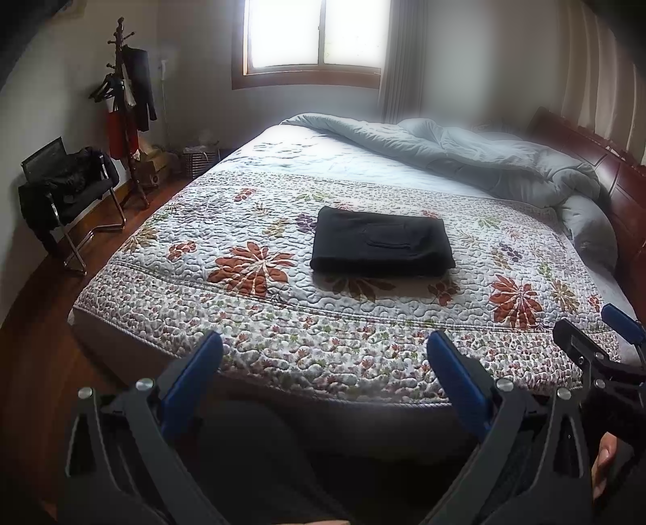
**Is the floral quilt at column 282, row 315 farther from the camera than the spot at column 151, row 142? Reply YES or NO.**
NO

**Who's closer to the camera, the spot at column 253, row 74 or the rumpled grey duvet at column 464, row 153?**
the rumpled grey duvet at column 464, row 153

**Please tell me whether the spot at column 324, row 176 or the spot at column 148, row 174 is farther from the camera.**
the spot at column 148, row 174

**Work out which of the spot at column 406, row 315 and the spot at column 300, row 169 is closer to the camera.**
the spot at column 406, row 315

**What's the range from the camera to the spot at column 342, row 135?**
147 centimetres

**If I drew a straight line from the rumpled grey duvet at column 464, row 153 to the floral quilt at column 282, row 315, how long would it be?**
117 centimetres

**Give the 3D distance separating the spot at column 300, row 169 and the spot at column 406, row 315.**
83 centimetres

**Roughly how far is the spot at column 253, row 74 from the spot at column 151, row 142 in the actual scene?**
135 centimetres

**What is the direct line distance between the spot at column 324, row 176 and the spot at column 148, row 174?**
205 centimetres

